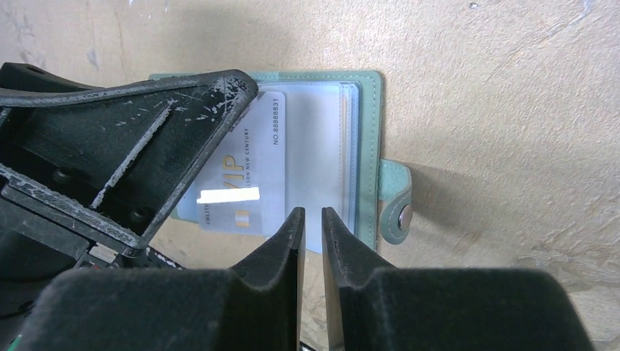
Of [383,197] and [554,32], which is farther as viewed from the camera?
[383,197]

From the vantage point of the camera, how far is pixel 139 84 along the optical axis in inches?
4.89

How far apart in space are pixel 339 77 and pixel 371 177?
5.0 centimetres

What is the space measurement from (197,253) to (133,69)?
0.159 meters

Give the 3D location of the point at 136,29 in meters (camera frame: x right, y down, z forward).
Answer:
(-0.125, -0.105, 0.231)

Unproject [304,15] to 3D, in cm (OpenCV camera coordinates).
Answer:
(-0.3, -7.7, 15.5)

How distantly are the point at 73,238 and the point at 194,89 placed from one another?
7.5cm

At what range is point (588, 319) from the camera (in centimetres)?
12.5

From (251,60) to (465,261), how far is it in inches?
6.03

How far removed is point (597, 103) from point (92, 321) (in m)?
0.144

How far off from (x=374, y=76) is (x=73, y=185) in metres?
0.131

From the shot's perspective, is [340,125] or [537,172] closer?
[537,172]

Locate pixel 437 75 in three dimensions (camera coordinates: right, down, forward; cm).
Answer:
(5.2, -4.1, 13.0)

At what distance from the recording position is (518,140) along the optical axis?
120 mm

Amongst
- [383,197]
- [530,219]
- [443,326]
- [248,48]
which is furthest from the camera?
[248,48]

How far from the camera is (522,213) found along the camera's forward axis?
0.127 m

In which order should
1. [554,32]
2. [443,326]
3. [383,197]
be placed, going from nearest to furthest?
[443,326] < [554,32] < [383,197]

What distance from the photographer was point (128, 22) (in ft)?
0.766

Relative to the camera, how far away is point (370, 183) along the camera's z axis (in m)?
0.156

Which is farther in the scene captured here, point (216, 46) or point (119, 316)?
point (216, 46)

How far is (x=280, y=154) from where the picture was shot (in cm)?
17.6

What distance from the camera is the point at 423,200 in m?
0.149

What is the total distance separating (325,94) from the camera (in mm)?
157
